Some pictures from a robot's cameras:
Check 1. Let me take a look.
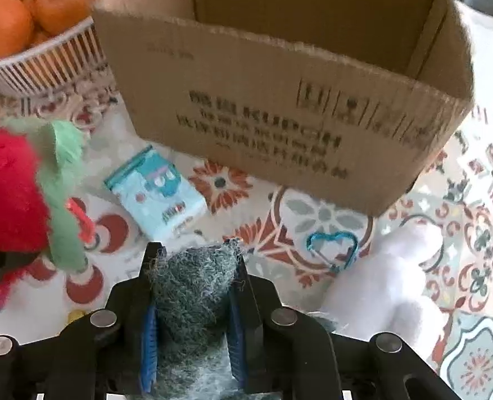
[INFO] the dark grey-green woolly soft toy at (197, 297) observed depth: 87 millimeters.
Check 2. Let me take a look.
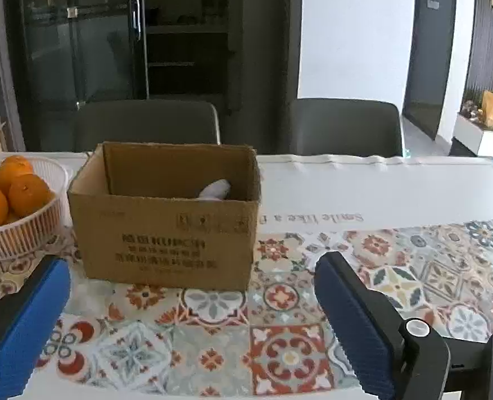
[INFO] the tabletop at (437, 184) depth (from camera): 746 millimeters.
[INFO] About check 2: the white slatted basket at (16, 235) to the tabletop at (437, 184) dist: 868 millimeters.
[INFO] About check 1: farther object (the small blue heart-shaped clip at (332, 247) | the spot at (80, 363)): The small blue heart-shaped clip at (332, 247).
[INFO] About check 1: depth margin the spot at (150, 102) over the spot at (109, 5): 58 millimeters.
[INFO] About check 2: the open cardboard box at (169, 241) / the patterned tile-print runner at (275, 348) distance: 184 millimeters.
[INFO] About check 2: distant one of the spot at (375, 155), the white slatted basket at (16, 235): The spot at (375, 155).
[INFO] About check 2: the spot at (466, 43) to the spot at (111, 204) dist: 3039 millimeters.
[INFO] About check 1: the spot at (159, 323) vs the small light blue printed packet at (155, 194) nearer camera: The spot at (159, 323).
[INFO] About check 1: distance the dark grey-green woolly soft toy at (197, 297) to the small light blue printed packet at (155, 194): 182 millimeters.
